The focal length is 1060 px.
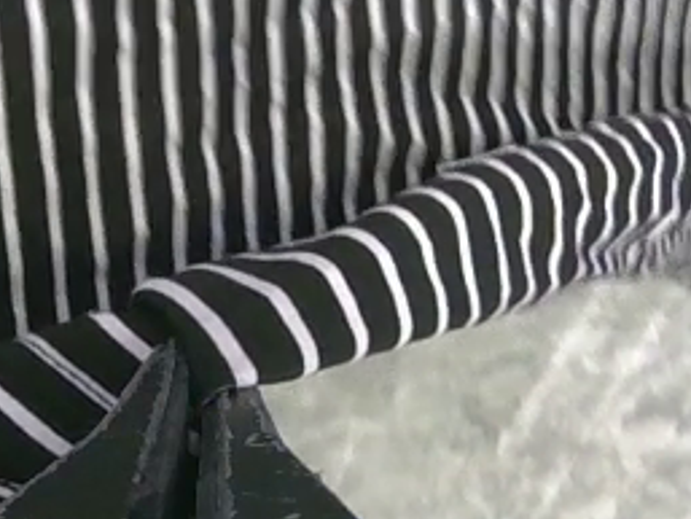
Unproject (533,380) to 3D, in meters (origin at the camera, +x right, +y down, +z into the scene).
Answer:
(0.055, 0.036, 0.318)

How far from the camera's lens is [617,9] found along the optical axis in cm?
30.3

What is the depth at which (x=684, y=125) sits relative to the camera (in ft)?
1.027

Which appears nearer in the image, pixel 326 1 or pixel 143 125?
pixel 143 125

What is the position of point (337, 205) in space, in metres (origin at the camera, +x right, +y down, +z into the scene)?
(-0.003, -0.013, 0.260)

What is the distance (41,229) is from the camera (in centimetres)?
22.1

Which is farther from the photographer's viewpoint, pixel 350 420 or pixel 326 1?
pixel 350 420

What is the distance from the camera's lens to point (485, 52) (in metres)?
0.279

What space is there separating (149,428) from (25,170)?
12.2cm

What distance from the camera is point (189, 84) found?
0.233 meters

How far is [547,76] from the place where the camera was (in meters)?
0.293

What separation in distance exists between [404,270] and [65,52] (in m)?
0.086

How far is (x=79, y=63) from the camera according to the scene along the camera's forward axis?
0.218m

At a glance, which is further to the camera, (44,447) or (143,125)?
(143,125)

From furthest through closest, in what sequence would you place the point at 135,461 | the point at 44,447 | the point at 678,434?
the point at 678,434, the point at 44,447, the point at 135,461

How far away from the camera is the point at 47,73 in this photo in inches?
8.46

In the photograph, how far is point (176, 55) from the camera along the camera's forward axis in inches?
9.06

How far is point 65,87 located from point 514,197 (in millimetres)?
114

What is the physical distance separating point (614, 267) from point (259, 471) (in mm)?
231

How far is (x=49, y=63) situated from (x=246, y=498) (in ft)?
0.484

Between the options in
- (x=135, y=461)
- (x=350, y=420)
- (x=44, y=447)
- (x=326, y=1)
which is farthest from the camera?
(x=350, y=420)

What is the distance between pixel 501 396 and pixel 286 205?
3.88 inches

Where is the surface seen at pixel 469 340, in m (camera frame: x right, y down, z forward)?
(0.034, 0.023, 0.300)
